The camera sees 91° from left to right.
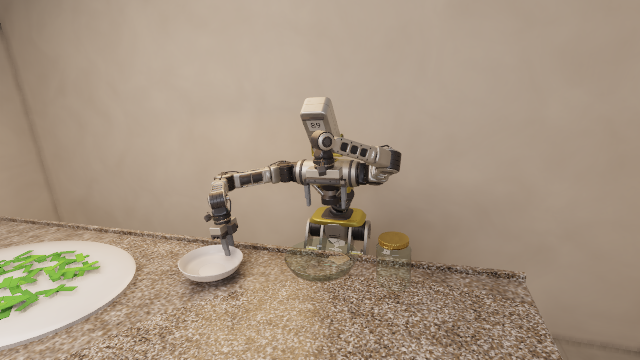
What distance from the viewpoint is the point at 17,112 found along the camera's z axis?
2.62 meters

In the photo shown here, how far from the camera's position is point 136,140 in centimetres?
240.3

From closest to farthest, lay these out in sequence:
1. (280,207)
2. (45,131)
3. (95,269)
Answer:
(95,269) < (280,207) < (45,131)

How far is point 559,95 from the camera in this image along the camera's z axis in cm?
150.7

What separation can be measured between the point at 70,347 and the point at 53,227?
1.13 meters

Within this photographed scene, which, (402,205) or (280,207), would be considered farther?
(280,207)

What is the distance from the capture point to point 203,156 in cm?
225.1

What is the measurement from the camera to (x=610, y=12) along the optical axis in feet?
4.49

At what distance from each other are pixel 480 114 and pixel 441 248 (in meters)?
0.80

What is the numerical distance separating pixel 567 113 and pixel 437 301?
123.5 centimetres

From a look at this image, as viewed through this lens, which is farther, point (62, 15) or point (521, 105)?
point (62, 15)

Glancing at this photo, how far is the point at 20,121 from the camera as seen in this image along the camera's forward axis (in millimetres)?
2647

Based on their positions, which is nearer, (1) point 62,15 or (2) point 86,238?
(2) point 86,238

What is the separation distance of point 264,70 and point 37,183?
7.931 ft

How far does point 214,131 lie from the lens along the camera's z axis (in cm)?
216.4

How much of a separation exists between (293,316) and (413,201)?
1.19 meters

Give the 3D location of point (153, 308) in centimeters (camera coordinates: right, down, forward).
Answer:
(-51.3, 39.6, 96.9)

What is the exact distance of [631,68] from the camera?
1.40 meters

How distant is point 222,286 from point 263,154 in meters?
1.16

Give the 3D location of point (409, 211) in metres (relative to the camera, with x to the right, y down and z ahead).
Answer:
(0.538, 0.190, 1.894)

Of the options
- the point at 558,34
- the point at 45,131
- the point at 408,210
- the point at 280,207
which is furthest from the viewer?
the point at 45,131

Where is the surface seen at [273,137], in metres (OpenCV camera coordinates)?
(-0.301, -0.275, 2.038)

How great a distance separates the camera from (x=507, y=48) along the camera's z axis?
1.52 m
